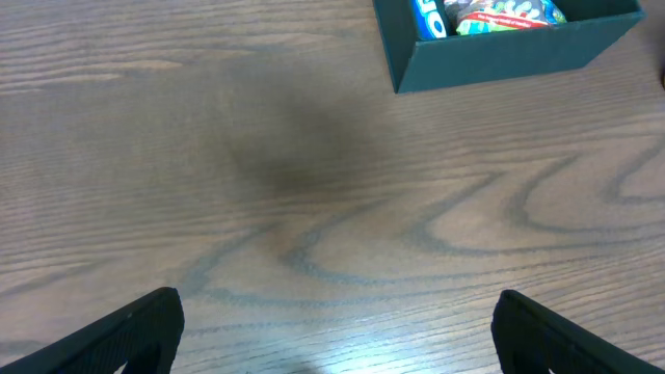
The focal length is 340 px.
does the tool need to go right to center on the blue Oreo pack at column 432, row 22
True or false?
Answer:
true
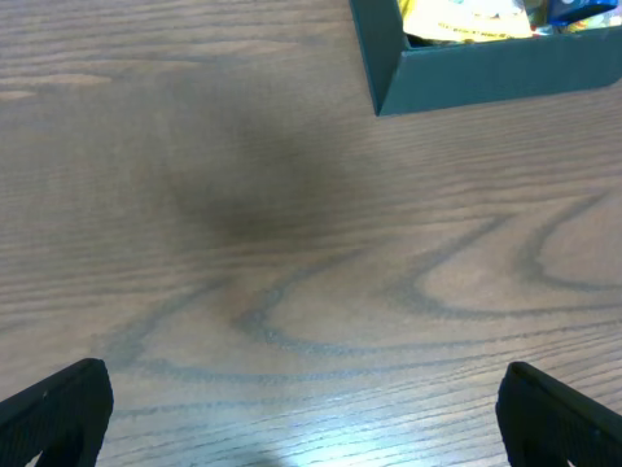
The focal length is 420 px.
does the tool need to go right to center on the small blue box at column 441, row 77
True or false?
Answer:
true
